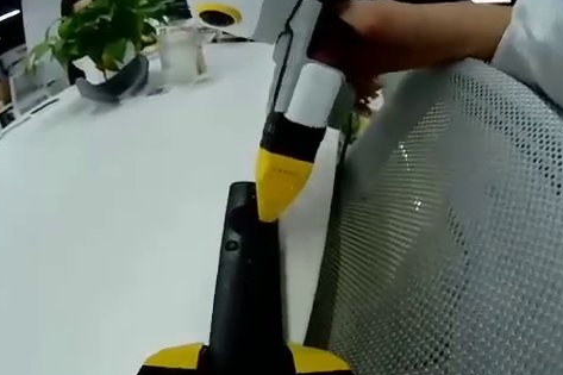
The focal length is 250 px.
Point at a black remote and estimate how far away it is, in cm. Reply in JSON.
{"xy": [245, 294], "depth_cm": 13.5}
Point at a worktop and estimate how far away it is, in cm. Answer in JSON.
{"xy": [57, 270], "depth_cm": 16.6}
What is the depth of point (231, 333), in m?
0.113
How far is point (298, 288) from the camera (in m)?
0.154
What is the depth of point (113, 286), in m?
0.158
